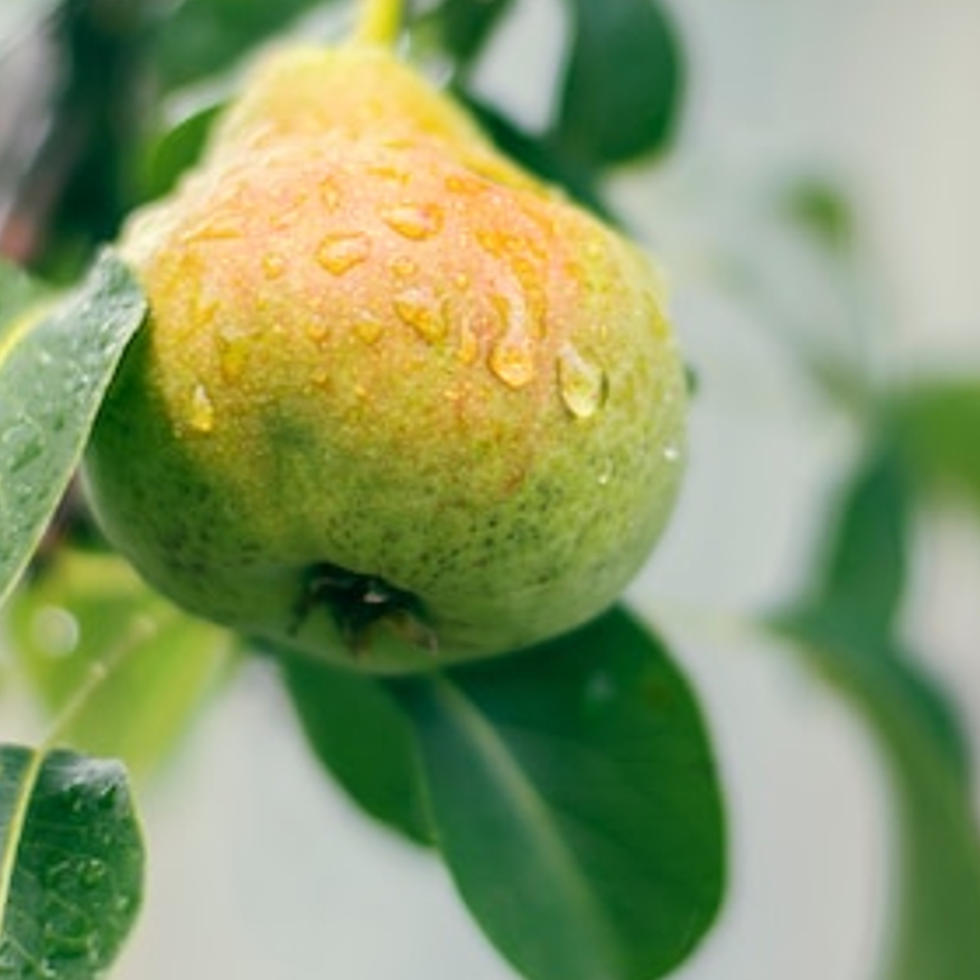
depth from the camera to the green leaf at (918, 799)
About 53 cm from the camera.
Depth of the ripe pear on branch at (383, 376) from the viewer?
I'd say 39 cm.
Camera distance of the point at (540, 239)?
The camera is 40 cm from the point at (540, 239).
